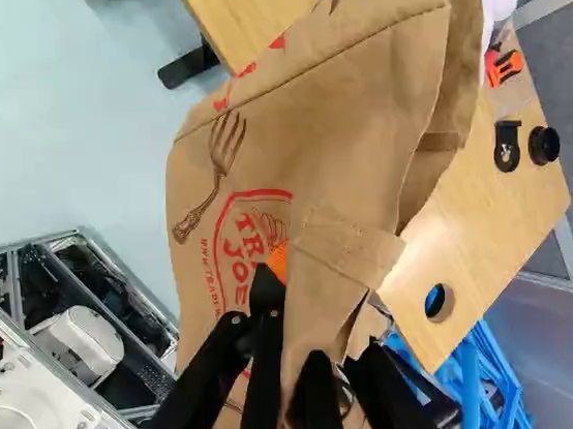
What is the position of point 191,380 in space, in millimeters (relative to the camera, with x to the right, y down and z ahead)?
(-36, 64, 96)

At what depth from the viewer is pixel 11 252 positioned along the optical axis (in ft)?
1.655

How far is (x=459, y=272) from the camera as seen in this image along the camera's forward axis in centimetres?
49.2

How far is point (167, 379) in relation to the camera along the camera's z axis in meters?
0.697

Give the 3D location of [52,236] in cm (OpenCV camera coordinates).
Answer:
(-60.5, 5.6, 64.8)

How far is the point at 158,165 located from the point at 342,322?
1000 millimetres

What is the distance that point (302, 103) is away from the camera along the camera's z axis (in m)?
0.132

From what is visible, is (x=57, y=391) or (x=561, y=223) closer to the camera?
(x=57, y=391)

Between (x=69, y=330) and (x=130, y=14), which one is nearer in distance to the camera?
(x=69, y=330)

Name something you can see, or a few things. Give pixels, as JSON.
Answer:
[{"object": "bag", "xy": [336, 113]}]

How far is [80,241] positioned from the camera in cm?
82.5

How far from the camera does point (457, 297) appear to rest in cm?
49.5

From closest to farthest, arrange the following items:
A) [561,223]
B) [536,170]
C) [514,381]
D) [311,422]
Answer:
1. [311,422]
2. [536,170]
3. [561,223]
4. [514,381]

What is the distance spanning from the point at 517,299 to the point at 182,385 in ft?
4.751

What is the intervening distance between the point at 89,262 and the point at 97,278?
2.44 inches

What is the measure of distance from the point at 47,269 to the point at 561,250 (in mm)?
1467

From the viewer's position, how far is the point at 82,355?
0.526 m

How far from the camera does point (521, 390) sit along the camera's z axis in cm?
138.4
